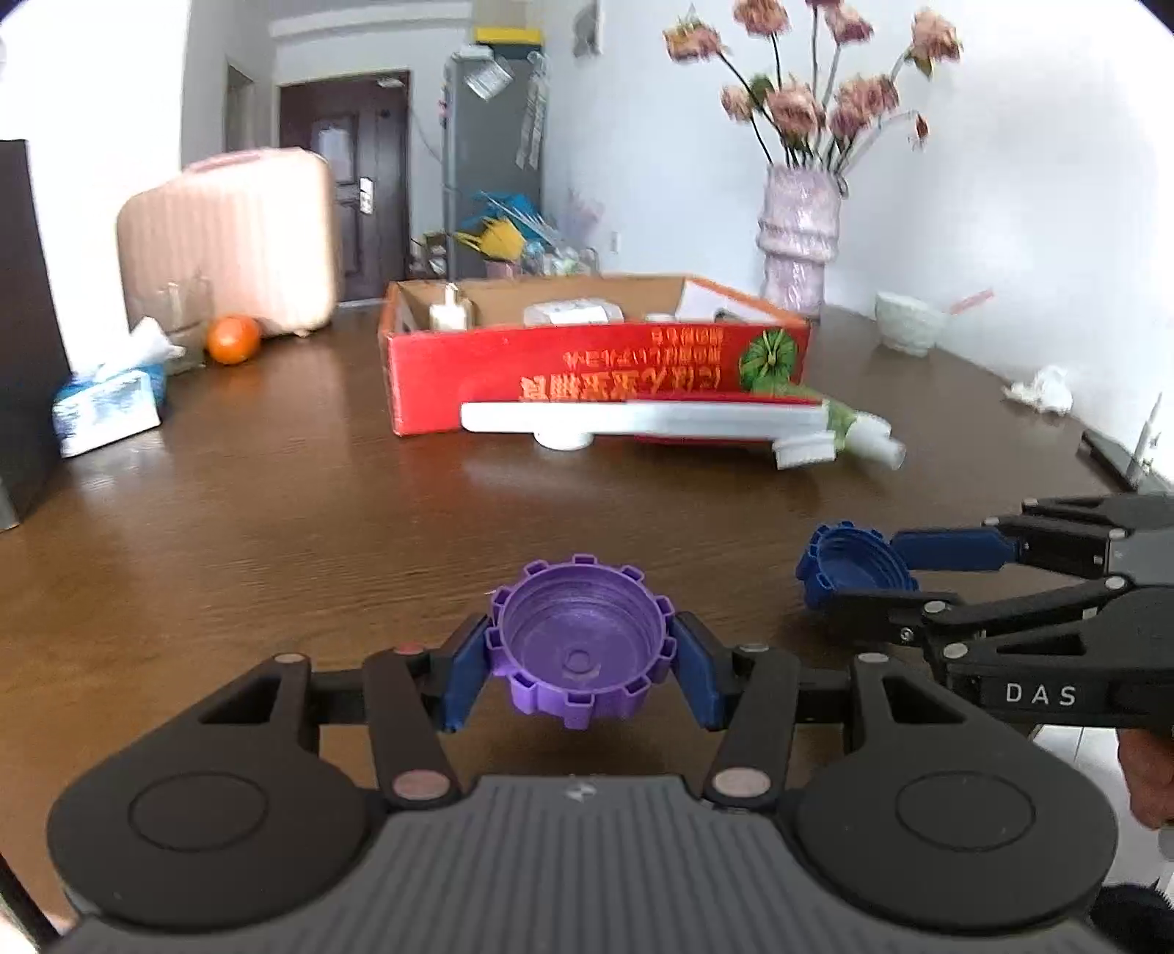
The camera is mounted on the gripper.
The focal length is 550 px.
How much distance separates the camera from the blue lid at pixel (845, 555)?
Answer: The z-distance from the camera to the blue lid at pixel (845, 555) is 21.3 centimeters.
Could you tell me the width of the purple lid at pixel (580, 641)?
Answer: The breadth of the purple lid at pixel (580, 641) is about 4.7 centimeters.
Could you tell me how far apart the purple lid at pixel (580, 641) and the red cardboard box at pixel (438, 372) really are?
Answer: The red cardboard box at pixel (438, 372) lies at a distance from the purple lid at pixel (580, 641) of about 23.9 centimeters.
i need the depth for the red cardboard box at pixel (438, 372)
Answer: From the viewpoint of this photo, the red cardboard box at pixel (438, 372) is 33.8 centimeters away.
